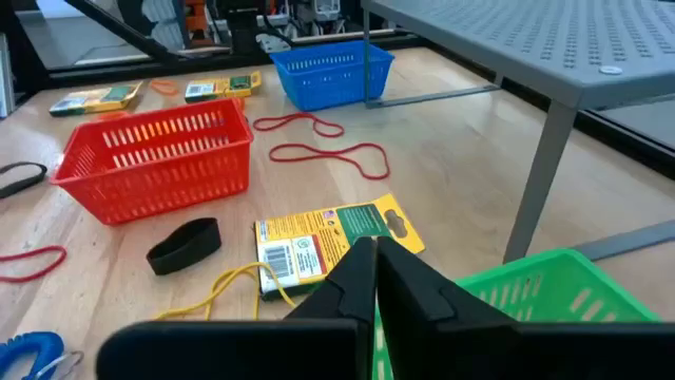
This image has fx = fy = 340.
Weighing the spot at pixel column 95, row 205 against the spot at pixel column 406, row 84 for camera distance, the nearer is the spot at pixel column 95, row 205.
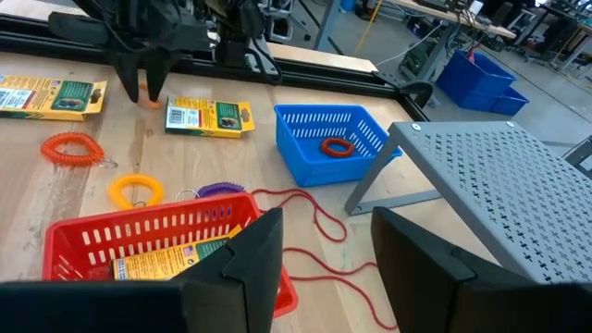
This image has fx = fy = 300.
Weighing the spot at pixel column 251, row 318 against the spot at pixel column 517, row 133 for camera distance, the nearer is the spot at pixel column 251, row 318.
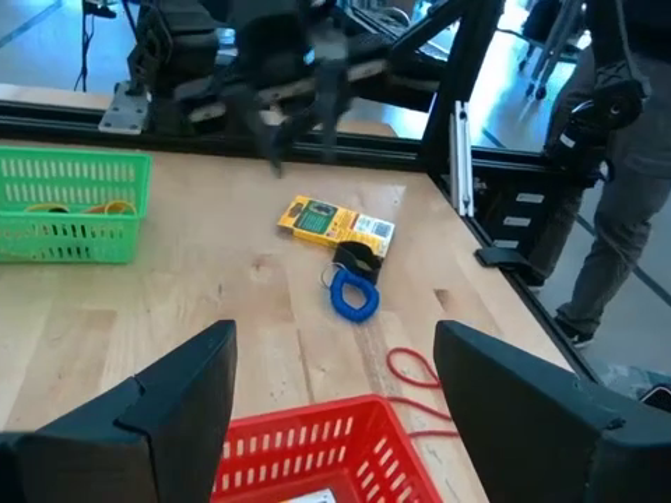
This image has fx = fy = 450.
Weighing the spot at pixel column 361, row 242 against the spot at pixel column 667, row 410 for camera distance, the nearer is the spot at pixel column 667, row 410.
